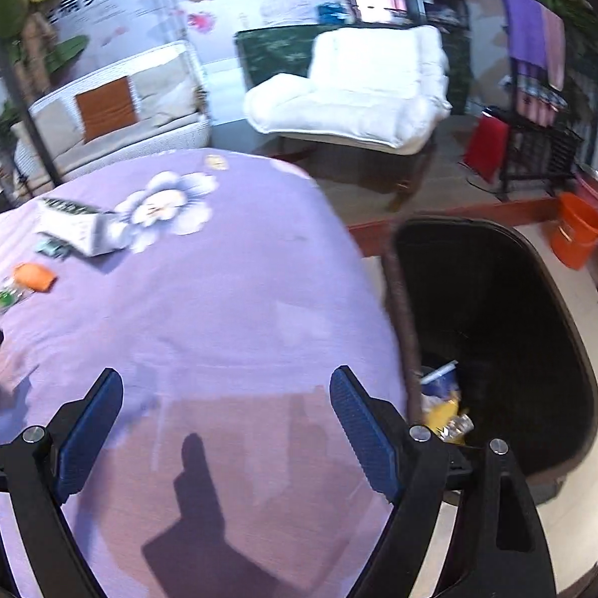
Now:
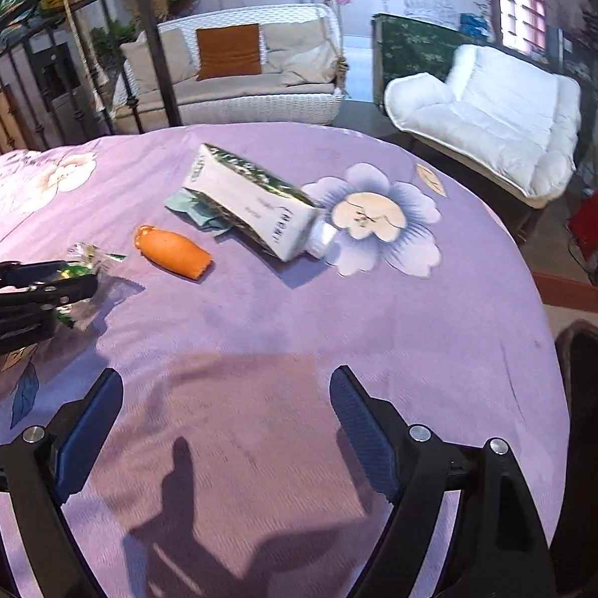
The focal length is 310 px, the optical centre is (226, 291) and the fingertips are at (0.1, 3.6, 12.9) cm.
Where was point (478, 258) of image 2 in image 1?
[250, 201]
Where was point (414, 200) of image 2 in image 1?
[195, 183]
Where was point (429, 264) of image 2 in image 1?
[201, 221]
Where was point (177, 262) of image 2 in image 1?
[33, 283]
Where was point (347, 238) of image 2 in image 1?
[141, 228]
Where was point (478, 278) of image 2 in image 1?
[246, 215]
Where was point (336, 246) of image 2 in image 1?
[134, 236]
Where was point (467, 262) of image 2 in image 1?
[237, 208]
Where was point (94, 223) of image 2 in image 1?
out of view
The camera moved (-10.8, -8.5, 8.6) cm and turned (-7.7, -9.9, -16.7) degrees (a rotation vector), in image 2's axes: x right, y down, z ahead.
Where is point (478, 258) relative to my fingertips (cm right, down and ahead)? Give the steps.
Match in image 1: (250, 201)
Lens distortion: too large to triangulate
Depth ~ 19.8 cm
Right of the camera ~ 21.5 cm
Down from the camera ~ -2.8 cm
Offset = (right, down, depth) - fingertips = (21.5, -2.8, 19.8) - (0.1, 3.6, 12.9) = (21.4, -6.4, 6.9) cm
If I closed now, would that point be between the fingertips? no
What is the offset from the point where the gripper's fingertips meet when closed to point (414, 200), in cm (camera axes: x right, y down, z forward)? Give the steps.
Match in image 1: (195, 183)
Lens distortion: too large to triangulate
Depth ~ 24.3 cm
Right of the camera ~ 17.6 cm
Down from the camera ~ -8.5 cm
Offset = (right, down, depth) - fingertips = (17.6, -8.5, 24.3) - (0.1, 3.6, 12.9) = (17.5, -12.1, 11.4) cm
If I closed now, would that point be between the fingertips? no
